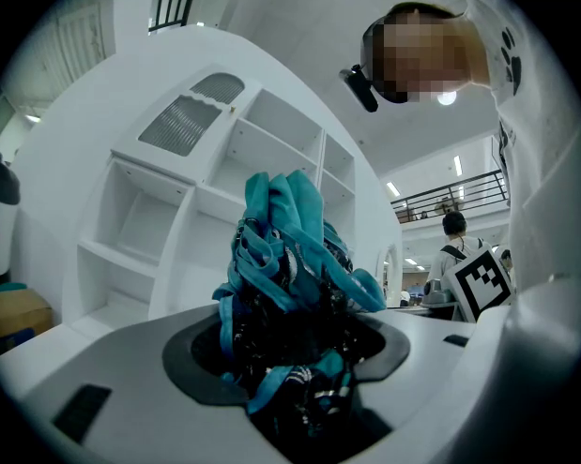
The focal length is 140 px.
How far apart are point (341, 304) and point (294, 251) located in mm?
51

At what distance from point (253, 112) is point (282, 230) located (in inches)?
36.48

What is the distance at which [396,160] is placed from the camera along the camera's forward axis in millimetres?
4048

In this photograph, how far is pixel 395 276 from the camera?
1517 mm

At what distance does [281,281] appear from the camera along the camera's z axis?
0.10 meters

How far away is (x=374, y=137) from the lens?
3.67 meters

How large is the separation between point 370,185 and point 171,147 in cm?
177.1

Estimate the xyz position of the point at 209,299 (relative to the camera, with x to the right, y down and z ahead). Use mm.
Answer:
(-342, 287, 521)

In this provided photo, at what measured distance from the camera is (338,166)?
0.97 m

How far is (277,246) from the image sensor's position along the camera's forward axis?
3.90 inches

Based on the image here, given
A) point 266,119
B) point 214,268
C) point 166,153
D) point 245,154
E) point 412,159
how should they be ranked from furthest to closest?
1. point 412,159
2. point 266,119
3. point 245,154
4. point 214,268
5. point 166,153

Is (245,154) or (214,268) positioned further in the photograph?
(245,154)

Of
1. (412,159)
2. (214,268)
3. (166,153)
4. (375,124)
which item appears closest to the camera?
(166,153)

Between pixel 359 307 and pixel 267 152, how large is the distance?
68.3 centimetres

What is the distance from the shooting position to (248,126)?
47.7 centimetres

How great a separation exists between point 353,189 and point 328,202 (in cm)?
17.3

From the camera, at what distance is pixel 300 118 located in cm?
69.3

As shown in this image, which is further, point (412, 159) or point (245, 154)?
point (412, 159)

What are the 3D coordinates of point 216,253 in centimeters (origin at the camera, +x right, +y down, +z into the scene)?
(-32.0, 9.3, 57.0)

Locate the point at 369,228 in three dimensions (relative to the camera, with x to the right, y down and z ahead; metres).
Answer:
(0.771, -0.038, 1.292)

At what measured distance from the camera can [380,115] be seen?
3014 millimetres

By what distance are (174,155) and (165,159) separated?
28mm

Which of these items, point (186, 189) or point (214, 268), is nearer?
point (186, 189)
